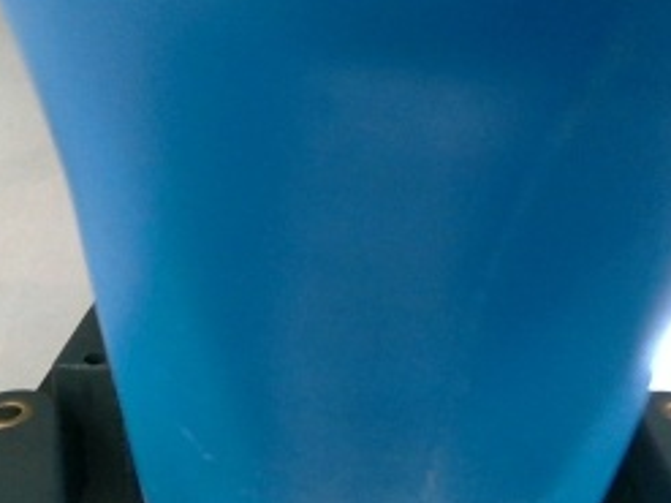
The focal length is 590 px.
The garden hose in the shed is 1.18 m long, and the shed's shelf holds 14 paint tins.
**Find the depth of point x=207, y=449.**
58 mm.

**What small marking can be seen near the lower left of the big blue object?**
A short, pale scratch-like mark

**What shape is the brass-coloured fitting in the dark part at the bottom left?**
A round ring

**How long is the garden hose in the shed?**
The garden hose is 1.18 m long.

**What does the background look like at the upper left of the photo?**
It is a plain, pale greyish-beige surface.

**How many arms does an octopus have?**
Eight

